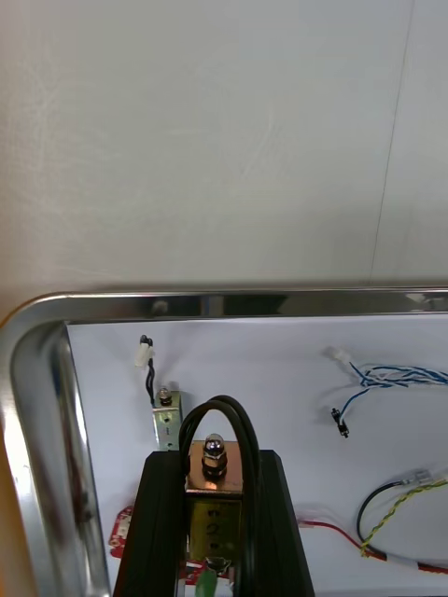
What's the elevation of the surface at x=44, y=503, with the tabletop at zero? About 23 mm
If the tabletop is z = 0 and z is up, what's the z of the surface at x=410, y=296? About 27 mm
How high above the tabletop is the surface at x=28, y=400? About 22 mm
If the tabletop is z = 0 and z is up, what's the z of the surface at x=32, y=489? About 27 mm
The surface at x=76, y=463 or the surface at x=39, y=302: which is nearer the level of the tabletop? The surface at x=76, y=463
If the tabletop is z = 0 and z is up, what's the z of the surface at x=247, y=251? About 0 mm
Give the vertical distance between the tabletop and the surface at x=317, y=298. About 28 mm
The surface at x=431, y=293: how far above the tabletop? About 26 mm
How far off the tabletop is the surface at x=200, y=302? About 29 mm
